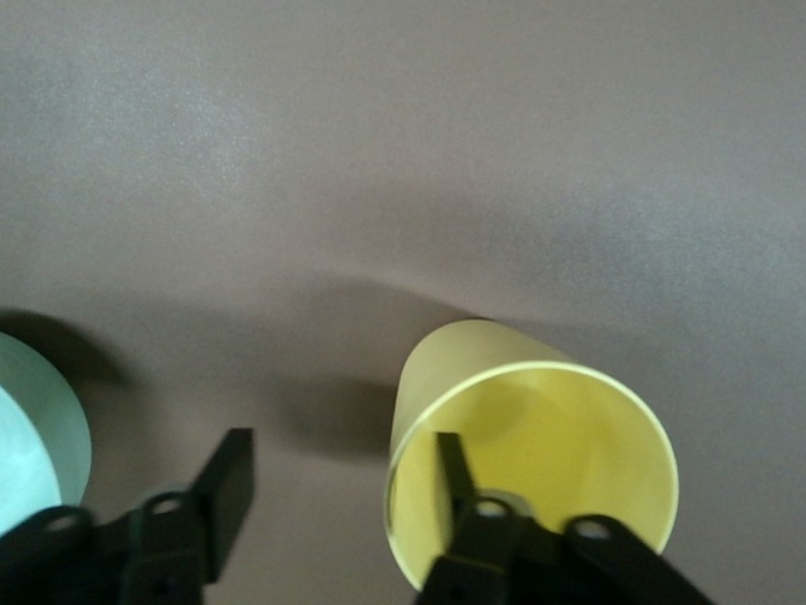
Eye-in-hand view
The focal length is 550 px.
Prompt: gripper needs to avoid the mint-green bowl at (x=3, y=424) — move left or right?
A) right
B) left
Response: A

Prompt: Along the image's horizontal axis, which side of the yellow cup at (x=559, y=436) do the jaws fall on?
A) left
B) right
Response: A

